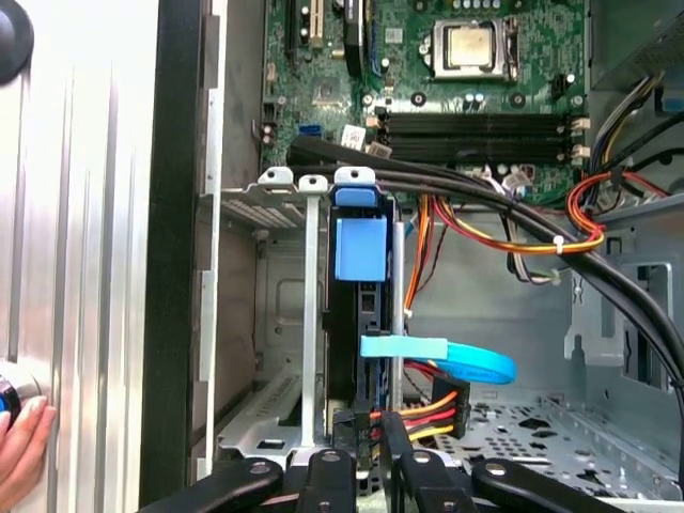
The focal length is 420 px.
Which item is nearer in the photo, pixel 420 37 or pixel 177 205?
pixel 177 205

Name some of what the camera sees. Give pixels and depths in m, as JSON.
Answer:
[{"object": "disk", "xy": [344, 341], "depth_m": 0.184}]

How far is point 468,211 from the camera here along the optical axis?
33.4cm

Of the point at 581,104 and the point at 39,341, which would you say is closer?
the point at 581,104

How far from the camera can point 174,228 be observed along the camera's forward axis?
0.17m

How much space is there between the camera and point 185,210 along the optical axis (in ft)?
0.55

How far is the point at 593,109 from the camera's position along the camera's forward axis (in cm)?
32.9

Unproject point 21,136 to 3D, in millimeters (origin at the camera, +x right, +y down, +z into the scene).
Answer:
(-271, -106, 353)

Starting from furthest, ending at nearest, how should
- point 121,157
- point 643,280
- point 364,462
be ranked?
point 121,157, point 643,280, point 364,462

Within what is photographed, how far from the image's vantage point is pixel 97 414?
344 millimetres

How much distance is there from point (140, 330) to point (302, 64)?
0.823 feet

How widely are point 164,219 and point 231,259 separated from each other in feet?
0.34

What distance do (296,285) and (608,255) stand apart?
0.741ft

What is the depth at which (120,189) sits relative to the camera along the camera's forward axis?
0.35 meters

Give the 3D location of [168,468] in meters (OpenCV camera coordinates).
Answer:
(-0.068, 0.082, 0.165)

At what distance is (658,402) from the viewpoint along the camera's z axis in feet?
0.78

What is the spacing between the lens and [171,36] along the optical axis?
172 millimetres

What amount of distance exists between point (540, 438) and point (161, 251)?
23.7 cm
